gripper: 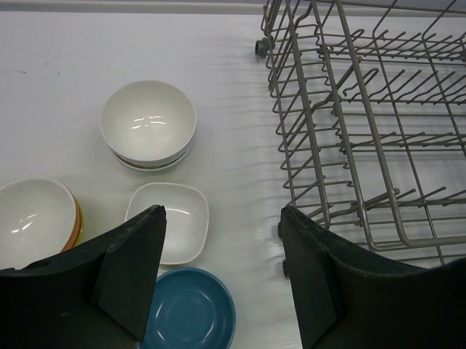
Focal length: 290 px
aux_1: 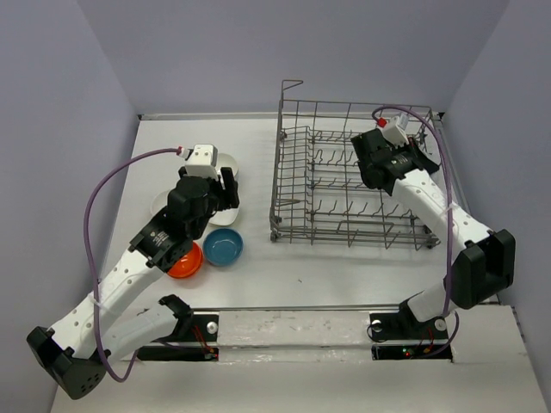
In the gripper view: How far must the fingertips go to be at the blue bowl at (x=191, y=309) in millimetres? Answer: 256 millimeters
